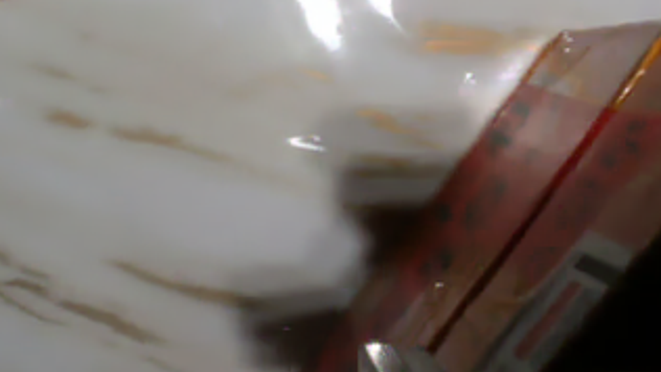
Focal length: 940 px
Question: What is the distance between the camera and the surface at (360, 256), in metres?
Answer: 0.403 m

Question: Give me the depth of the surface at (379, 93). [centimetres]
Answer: 39.4 cm

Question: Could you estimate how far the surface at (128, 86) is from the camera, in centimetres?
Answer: 39.4 cm

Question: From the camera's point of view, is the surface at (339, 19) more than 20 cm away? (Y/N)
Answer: Y

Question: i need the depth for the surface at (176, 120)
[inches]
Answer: 15.6 in

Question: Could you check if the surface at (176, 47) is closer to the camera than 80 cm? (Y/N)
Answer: Y

